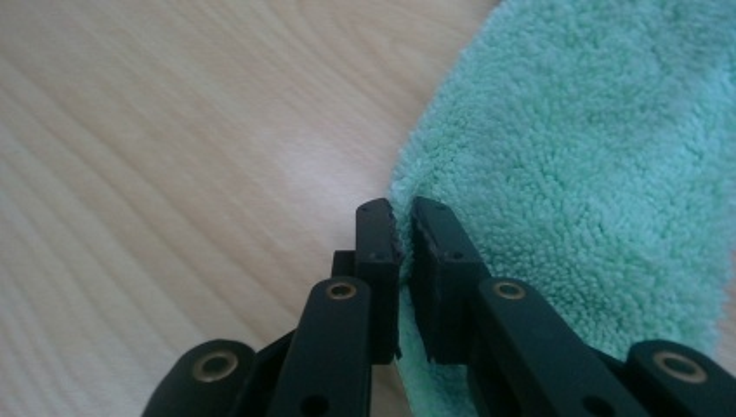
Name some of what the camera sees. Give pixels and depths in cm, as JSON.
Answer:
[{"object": "green cloth", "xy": [589, 164], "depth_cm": 10.2}]

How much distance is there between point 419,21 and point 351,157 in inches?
2.66

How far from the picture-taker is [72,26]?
0.609 ft

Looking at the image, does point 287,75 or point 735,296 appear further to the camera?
point 287,75

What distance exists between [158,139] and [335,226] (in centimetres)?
8.3

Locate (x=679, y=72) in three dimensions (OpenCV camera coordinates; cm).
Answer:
(9.0, -3.9, 10.7)

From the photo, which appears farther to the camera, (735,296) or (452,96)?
(452,96)

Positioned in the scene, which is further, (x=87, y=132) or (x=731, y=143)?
(x=87, y=132)

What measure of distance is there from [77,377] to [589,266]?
0.148 meters

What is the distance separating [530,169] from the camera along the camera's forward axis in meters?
0.105

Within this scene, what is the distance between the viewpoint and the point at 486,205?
0.342 ft

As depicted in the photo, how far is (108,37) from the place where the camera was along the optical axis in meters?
0.178

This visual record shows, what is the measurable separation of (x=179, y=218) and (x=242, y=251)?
0.028m

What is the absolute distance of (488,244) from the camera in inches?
3.93

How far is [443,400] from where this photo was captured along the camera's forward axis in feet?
0.271

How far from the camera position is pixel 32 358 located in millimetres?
118

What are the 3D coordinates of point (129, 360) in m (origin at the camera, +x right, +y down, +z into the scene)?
(-0.072, 0.046, 0.113)

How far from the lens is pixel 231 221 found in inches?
5.02
